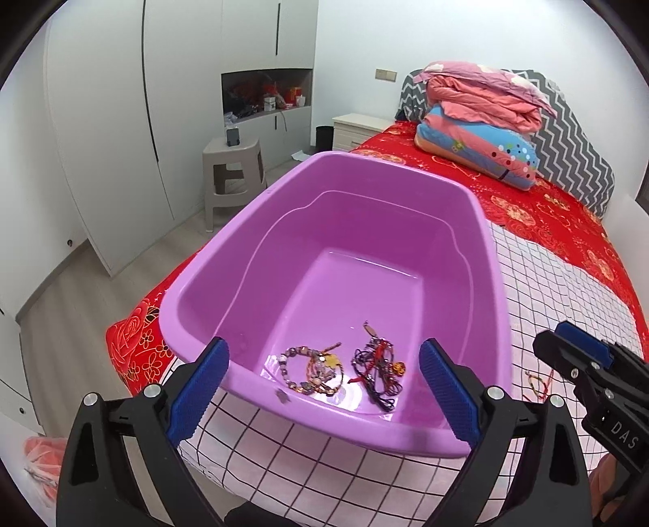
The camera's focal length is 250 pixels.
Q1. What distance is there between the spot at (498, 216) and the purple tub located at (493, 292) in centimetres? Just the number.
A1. 68.3

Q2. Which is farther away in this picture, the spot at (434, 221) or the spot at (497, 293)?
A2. spot at (434, 221)

